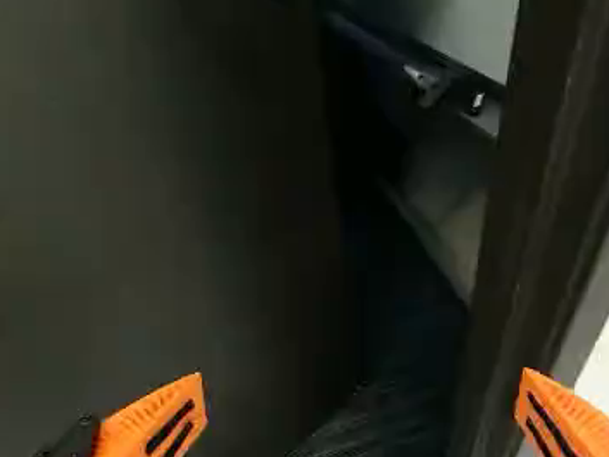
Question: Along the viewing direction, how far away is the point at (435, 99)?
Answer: The camera is 91.0 centimeters from the point at (435, 99).

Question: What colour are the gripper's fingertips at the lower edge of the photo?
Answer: The gripper's fingertips are orange.

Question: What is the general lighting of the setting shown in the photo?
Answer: Dim and mostly dark

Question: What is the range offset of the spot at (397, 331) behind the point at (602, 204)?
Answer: Depth difference is 102.8 centimeters.

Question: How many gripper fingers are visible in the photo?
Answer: Two gripper fingers are visible.

